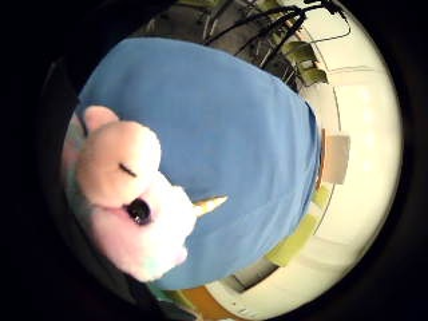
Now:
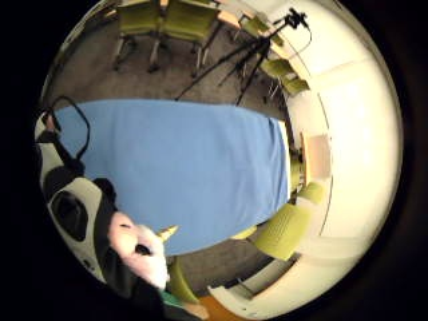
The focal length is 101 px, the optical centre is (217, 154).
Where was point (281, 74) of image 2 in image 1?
[299, 59]
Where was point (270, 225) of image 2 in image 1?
hidden
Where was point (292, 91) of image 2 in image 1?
[307, 80]
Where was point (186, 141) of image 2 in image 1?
[162, 131]
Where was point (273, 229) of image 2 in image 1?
hidden
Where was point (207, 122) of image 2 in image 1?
[231, 81]
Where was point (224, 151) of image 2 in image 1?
[262, 160]
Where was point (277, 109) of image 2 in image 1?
hidden
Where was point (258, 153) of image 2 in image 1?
[301, 158]
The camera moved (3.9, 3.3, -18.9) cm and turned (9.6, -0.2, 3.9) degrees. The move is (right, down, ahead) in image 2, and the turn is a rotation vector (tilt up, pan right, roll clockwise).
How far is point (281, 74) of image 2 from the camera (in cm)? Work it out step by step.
In image 1: (299, 59)
Lens distortion: too large to triangulate
Depth by eye ≈ 104.6 cm
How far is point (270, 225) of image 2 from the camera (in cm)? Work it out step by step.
In image 1: hidden, so can't triangulate
Depth by eye ≈ 70.2 cm
